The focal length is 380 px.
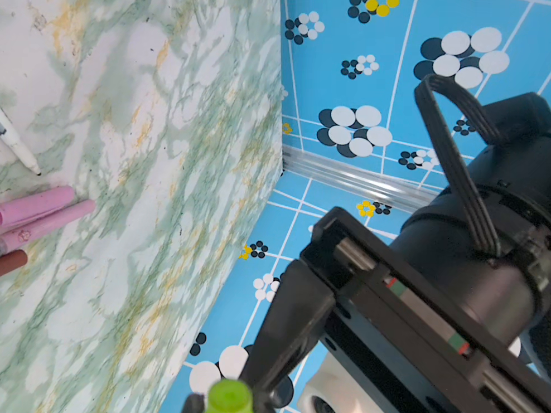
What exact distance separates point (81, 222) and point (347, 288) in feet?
0.79

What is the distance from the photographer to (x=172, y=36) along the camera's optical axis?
33.0 centimetres

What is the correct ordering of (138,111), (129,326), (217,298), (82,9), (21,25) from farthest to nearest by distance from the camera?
(217,298) → (129,326) → (138,111) → (82,9) → (21,25)

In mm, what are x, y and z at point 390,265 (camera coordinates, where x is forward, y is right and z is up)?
(143, 40, -20)

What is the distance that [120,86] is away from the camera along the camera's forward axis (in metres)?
0.29

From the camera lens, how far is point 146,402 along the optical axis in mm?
533

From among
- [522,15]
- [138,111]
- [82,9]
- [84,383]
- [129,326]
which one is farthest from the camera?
[522,15]

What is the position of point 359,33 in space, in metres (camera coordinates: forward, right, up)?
(0.618, 0.128, 0.260)

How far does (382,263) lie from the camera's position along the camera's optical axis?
14.6cm

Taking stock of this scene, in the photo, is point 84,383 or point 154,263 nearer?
point 84,383

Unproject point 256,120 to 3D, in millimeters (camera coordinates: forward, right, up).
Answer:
(596, -33, 129)

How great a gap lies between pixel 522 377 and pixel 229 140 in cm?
43.8

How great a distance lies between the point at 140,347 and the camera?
460mm

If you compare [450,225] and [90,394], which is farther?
[90,394]

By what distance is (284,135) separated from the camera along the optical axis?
862 mm

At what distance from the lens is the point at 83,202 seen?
0.919 ft

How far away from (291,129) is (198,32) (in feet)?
1.58

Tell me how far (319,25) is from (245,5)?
0.737 ft

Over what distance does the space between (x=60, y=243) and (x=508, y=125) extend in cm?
29.6

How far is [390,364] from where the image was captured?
0.14m

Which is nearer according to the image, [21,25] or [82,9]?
[21,25]

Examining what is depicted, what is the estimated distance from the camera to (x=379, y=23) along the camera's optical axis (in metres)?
0.60

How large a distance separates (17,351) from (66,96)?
19.0 cm
